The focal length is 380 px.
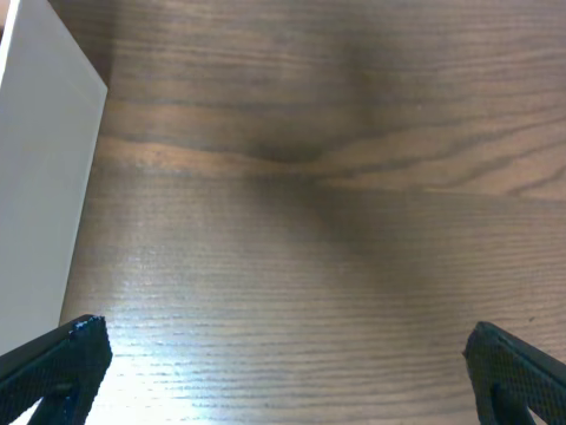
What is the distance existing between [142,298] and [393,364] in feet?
0.535

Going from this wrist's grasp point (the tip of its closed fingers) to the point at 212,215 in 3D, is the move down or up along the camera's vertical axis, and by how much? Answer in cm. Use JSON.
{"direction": "up", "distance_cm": 3.3}

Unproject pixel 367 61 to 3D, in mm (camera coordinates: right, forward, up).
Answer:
(59, 269, 106)

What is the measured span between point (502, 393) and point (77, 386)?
9.3 cm

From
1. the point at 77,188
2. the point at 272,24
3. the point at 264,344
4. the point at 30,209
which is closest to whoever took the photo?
the point at 30,209

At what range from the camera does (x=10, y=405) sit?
0.065 meters

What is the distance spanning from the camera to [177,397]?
224mm

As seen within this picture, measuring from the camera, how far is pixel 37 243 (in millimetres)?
176

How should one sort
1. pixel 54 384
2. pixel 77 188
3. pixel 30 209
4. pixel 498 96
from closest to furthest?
pixel 54 384
pixel 30 209
pixel 77 188
pixel 498 96

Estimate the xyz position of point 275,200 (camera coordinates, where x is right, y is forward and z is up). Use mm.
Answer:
(-5, 247, 8)

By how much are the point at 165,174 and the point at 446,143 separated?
0.194 meters

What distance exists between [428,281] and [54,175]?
23.0 cm

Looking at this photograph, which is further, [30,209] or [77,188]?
[77,188]

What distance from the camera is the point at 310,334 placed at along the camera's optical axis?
241 millimetres

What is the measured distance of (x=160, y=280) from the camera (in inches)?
9.06

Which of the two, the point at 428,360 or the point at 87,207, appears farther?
the point at 428,360

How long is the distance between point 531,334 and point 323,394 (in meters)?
0.153

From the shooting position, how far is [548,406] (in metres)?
0.066

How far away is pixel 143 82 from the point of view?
9.54 inches

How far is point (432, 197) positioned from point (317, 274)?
9.7 cm

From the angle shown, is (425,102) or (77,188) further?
(425,102)

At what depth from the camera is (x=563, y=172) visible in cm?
28.4

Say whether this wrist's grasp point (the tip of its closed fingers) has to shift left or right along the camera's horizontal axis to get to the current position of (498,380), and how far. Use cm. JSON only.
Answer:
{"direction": "right", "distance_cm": 4.6}

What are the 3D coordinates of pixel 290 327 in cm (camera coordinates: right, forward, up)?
(0.5, 23.9, -7.2)

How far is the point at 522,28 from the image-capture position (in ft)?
0.964

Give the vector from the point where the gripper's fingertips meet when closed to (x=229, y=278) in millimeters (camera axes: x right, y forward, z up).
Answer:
(-33, 142, -6)

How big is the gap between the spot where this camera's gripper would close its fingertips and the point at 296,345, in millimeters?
151
